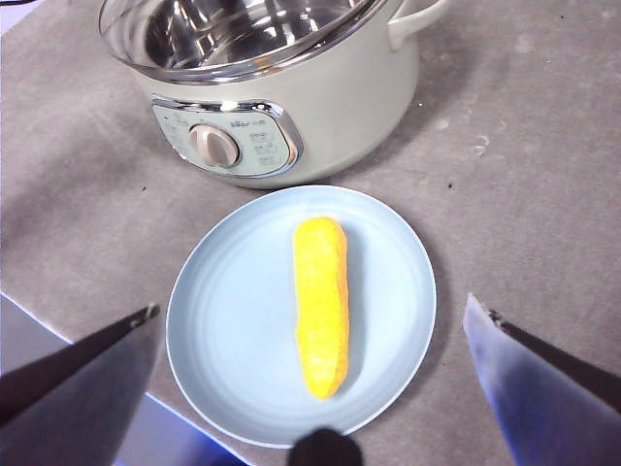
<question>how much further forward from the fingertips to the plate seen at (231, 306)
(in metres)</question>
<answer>0.188 m</answer>
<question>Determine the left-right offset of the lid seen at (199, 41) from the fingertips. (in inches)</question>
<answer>4.7 in left</answer>
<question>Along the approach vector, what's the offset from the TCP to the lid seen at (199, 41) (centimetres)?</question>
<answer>36.7 cm</answer>
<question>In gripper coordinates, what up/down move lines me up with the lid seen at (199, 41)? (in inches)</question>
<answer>3.6 in up</answer>
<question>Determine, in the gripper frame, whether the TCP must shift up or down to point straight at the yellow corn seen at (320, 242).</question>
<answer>down</answer>
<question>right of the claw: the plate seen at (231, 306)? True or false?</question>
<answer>false</answer>
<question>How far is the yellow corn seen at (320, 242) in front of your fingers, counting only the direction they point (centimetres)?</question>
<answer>18.0 cm</answer>
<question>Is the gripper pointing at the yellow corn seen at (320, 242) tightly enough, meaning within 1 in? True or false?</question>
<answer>false</answer>
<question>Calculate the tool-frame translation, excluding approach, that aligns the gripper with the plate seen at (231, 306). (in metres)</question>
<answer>0.069 m left; 0.109 m down</answer>
